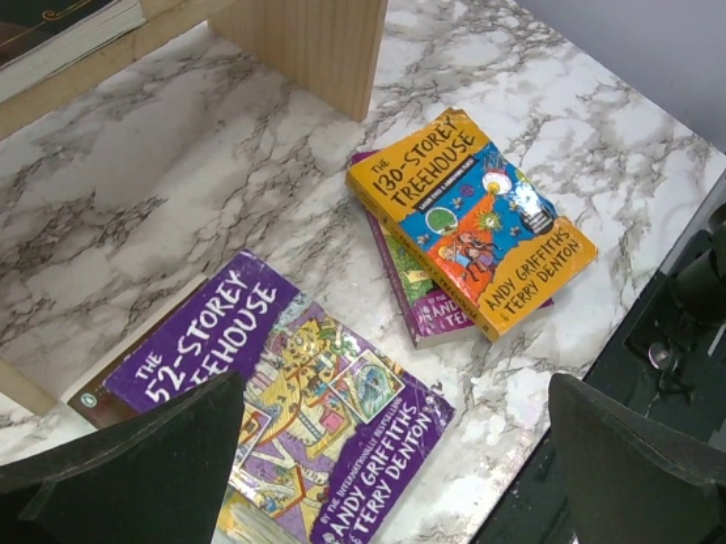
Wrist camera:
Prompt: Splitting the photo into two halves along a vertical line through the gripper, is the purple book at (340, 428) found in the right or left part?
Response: left

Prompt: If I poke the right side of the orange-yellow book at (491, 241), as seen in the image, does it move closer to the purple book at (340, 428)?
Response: yes

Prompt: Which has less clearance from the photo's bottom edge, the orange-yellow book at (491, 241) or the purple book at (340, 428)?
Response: the purple book

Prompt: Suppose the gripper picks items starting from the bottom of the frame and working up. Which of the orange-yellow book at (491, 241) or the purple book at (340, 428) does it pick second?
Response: the orange-yellow book

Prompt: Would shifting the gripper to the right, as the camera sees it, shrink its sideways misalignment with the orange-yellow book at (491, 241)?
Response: yes

